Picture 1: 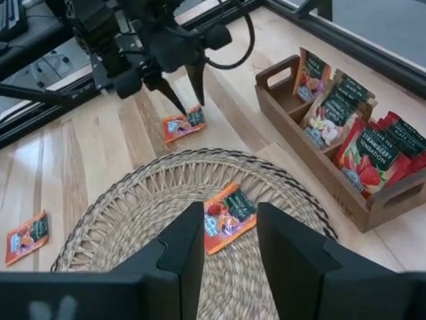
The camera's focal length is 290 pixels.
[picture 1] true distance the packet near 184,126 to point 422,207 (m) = 0.347
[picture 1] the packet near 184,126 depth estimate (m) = 0.497
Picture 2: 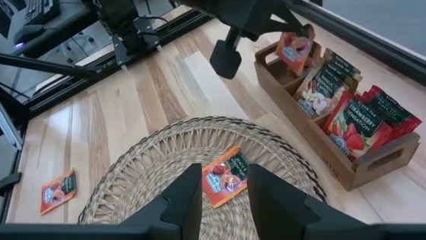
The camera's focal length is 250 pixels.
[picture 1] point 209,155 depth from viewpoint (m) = 0.440
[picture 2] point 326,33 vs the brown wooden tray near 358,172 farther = point 326,33
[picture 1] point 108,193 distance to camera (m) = 0.456
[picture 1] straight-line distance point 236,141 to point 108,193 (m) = 0.219
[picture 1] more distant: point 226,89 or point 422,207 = point 226,89
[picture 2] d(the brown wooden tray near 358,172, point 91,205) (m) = 0.402
